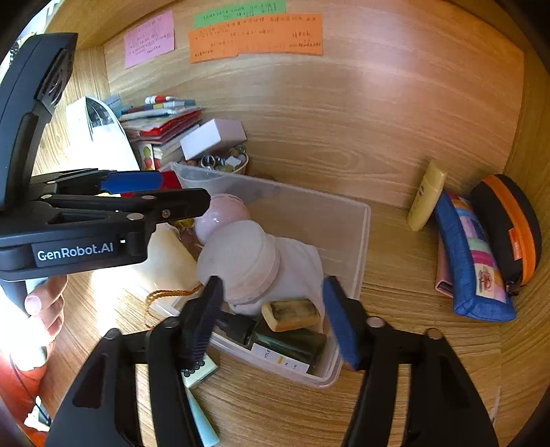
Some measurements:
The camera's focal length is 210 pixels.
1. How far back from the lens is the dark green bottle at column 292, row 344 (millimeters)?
I'd say 128 millimeters.
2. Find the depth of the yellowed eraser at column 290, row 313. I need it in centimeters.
Maybe 14.0 centimeters.
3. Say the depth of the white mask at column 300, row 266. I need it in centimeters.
The depth is 17.9 centimeters.
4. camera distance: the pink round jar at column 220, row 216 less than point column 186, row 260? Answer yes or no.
no
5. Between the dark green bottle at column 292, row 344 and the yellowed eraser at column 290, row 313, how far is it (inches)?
The distance is about 0.9 inches.
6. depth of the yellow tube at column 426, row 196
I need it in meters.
Maybe 0.219 meters.
